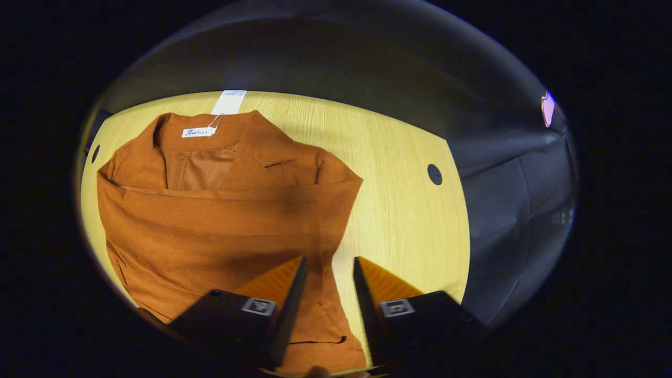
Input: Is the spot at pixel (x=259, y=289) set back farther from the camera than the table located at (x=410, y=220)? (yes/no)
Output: No
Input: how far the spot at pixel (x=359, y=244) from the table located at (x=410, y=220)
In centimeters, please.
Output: 11 centimeters
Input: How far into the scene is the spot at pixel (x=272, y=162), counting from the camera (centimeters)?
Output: 21 centimeters
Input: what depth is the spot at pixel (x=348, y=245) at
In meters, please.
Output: 0.23 meters
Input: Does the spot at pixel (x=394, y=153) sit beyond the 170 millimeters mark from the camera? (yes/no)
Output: Yes
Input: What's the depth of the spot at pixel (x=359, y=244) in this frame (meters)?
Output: 0.23 meters
